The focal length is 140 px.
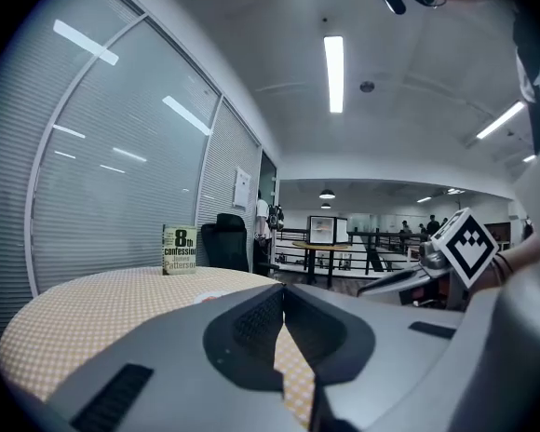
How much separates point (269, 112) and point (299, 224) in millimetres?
2952

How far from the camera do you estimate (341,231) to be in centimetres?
218.2

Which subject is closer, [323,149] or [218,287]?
[218,287]

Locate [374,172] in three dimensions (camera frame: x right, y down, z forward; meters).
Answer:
(2.133, -0.895, 2.389)

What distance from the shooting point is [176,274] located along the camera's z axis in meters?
0.623

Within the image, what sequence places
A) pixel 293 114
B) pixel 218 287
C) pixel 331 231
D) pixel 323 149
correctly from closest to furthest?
pixel 218 287
pixel 331 231
pixel 293 114
pixel 323 149

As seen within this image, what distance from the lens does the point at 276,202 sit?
3.011 m

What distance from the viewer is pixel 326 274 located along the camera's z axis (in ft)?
8.997

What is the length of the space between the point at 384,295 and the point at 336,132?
11.556 ft

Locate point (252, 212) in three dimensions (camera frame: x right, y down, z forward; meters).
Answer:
(-0.253, -0.048, 2.058)

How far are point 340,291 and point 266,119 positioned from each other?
328.3 cm

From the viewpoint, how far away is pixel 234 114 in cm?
148.4

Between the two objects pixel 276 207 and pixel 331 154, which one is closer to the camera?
pixel 276 207

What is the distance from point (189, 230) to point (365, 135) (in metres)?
3.602

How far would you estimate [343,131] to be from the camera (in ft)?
8.711

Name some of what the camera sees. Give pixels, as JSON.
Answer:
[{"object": "plate", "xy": [209, 296]}]

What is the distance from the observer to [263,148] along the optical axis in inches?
88.30

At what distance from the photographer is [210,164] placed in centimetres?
124.6
